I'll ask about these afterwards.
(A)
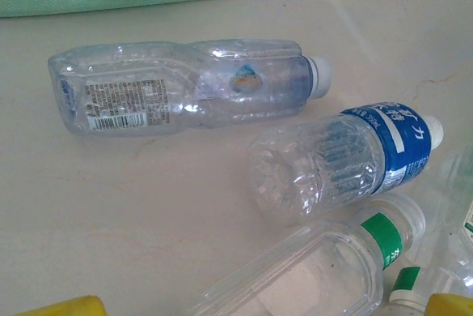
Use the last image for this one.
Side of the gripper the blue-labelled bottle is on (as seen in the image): right
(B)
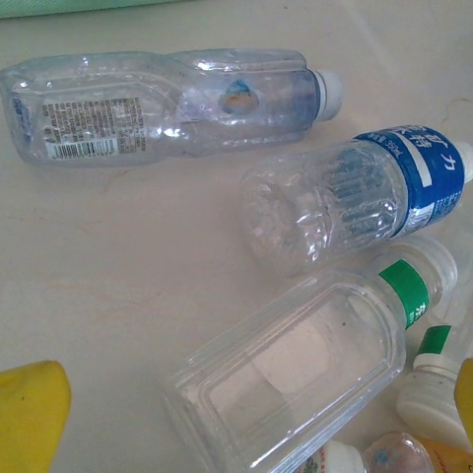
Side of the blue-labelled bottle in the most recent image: right.
